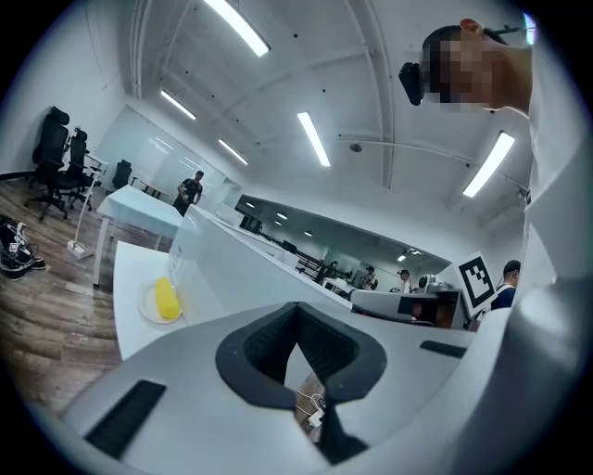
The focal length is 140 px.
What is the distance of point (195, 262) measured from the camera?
28.4cm

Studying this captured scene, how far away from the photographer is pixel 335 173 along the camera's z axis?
3.741m

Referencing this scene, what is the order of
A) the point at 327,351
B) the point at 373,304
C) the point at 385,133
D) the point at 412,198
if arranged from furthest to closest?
the point at 412,198 → the point at 385,133 → the point at 373,304 → the point at 327,351

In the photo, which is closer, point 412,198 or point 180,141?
point 412,198

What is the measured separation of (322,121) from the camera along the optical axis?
2.504m

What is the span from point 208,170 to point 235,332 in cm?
583.2

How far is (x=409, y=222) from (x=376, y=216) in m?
0.796

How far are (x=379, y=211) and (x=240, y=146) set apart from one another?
519.6 cm

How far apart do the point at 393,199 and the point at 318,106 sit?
2.705 metres

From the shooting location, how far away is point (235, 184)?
214.28 inches

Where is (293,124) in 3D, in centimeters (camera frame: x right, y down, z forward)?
(-5.2, -274.4, 294.8)

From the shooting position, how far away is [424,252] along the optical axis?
2.562 meters

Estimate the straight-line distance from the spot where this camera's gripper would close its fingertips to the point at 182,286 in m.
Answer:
0.358

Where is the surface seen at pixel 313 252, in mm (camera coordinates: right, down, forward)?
(661, 635, 5013)

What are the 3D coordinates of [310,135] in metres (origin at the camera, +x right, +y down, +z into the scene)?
(0.261, -1.674, 2.061)

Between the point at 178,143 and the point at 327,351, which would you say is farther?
the point at 178,143

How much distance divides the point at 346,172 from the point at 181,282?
13.467 feet

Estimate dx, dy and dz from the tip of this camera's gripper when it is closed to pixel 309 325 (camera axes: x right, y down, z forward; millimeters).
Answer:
(2, 7, -26)

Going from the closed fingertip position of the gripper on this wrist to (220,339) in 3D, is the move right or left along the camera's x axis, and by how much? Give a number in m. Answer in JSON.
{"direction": "left", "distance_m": 0.044}

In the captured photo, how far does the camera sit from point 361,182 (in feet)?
11.080

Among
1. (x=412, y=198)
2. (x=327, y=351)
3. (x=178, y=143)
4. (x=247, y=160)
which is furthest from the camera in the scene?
(x=247, y=160)

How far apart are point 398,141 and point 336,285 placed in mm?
3170

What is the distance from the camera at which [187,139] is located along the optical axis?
132.64 inches

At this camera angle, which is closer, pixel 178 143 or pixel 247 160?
pixel 178 143

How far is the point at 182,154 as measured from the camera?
344.7cm

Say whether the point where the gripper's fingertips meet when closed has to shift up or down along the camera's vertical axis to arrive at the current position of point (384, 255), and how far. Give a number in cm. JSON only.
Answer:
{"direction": "down", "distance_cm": 62.5}

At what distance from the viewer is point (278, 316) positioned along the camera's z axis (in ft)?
0.268
